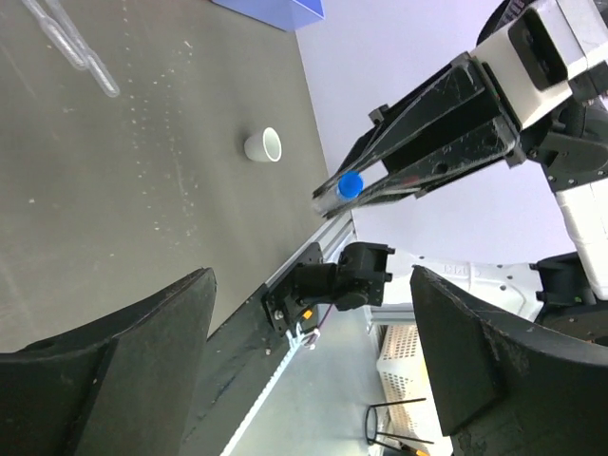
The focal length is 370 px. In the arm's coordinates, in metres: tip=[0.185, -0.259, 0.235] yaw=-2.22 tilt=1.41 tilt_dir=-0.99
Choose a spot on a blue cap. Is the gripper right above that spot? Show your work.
Blue cap: pixel (351, 182)
Where the gripper would land: (15, 305)
Gap right in the image ~ 0.041 m
Gap up in the image ~ 0.059 m
Image right, in the arm's axes = (cos(yaw), sin(yaw)) = (cos(-2.22), sin(-2.22)) = (-0.605, -0.797)
Image up, in the arm's axes = (-sin(yaw), cos(yaw)) = (0.797, -0.605)
Move = gap right * image right + gap up * image up = 0.041 * (-0.605, -0.797) + 0.059 * (0.797, -0.605) = (0.022, -0.068) m
Goal = tip + move = (0.185, -0.259) + (0.022, -0.068) = (0.207, -0.327) m
Length of the move = sqrt(0.022**2 + (-0.068)**2) = 0.071 m
Lined up (within 0.02 m)? 0.071 >= 0.02, so no
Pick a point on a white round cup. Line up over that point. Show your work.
White round cup: pixel (262, 147)
Where the gripper would land: (15, 305)
Gap right in the image ~ 0.218 m
Gap up in the image ~ 0.224 m
Image right, in the arm's axes = (cos(yaw), sin(yaw)) = (cos(-2.22), sin(-2.22)) = (-0.605, -0.797)
Image up, in the arm's axes = (-sin(yaw), cos(yaw)) = (0.797, -0.605)
Move = gap right * image right + gap up * image up = 0.218 * (-0.605, -0.797) + 0.224 * (0.797, -0.605) = (0.047, -0.309) m
Goal = tip + move = (0.185, -0.259) + (0.047, -0.309) = (0.232, -0.568) m
Length of the move = sqrt(0.047**2 + (-0.309)**2) = 0.313 m
Lined up to begin with (within 0.02 m)? 0.313 >= 0.02, so no
